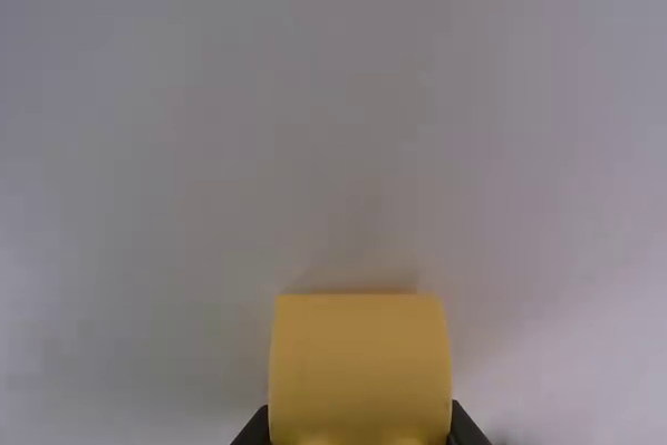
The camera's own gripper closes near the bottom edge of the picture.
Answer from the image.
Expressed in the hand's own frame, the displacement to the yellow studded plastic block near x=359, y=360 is 0.0 centimetres right, 2.5 centimetres up and 0.9 centimetres back.
